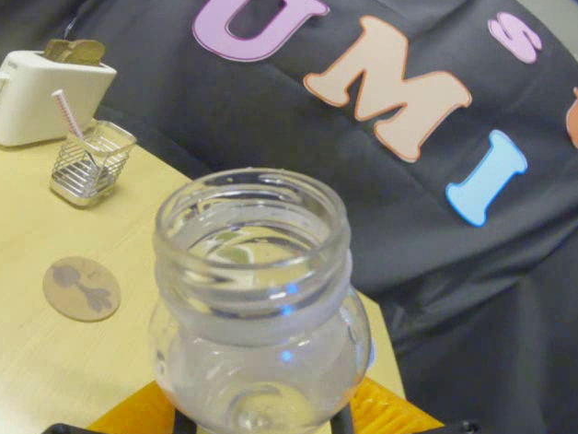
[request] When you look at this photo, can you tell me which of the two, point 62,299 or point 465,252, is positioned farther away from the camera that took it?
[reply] Point 465,252
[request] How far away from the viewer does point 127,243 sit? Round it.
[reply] 13 inches
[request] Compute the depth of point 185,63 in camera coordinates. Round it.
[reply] 26 inches
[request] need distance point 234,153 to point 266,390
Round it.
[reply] 28 inches
